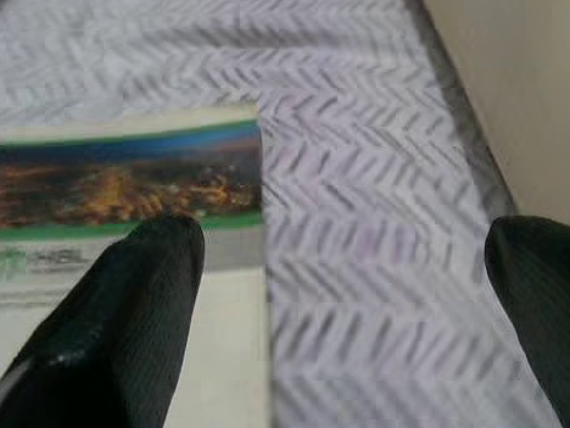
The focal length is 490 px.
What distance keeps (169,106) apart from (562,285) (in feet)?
1.244

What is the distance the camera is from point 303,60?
0.450 meters

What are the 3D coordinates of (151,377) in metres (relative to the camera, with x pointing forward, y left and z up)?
(0.073, 0.019, -0.023)

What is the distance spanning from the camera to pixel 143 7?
52.9 centimetres

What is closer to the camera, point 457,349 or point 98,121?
point 457,349

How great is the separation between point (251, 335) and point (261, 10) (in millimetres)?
368

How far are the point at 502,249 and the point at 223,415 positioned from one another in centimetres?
19.6

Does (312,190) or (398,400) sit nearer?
(398,400)

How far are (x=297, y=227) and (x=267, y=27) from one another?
0.851ft

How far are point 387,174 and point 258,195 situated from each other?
0.305 ft

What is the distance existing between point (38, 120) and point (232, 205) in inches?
7.50

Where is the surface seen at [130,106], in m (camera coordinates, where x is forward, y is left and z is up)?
(0.414, 0.126, 0.088)

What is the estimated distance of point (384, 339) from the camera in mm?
272

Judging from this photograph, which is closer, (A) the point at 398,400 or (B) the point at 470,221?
(A) the point at 398,400

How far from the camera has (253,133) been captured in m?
0.384

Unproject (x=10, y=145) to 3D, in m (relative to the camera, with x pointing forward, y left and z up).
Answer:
(0.388, 0.207, 0.052)

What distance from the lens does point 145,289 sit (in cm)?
7.2

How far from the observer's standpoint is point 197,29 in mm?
493

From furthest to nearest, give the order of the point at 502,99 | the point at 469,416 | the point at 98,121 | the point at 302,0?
the point at 302,0 → the point at 98,121 → the point at 502,99 → the point at 469,416

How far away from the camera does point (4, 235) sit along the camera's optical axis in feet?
1.077

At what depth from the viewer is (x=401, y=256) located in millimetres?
305

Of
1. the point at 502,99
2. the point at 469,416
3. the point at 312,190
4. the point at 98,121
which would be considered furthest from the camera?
the point at 98,121

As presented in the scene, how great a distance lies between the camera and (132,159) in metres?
0.370
